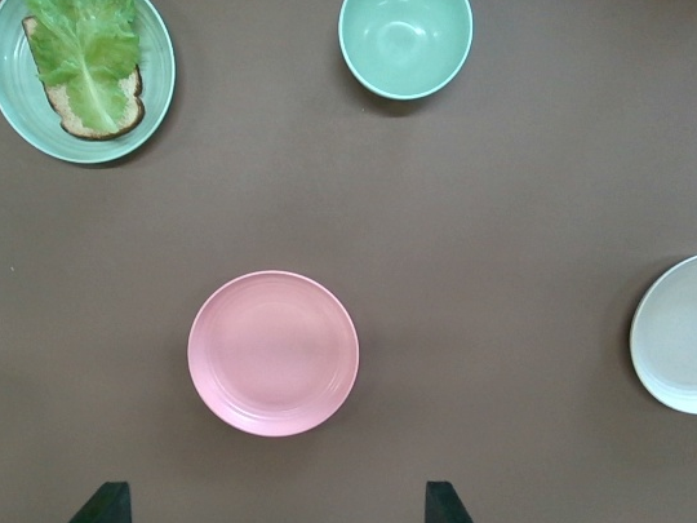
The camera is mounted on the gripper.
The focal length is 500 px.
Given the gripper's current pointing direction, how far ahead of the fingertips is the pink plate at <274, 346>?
Approximately 43.7cm

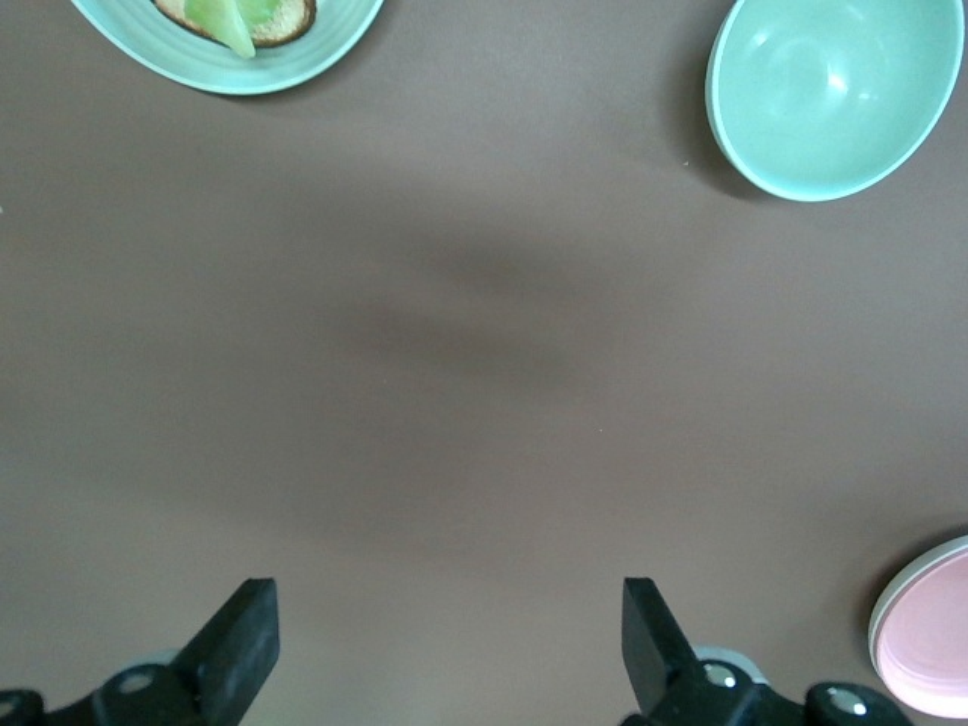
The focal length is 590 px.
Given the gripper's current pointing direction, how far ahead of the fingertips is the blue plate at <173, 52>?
Approximately 19.9cm

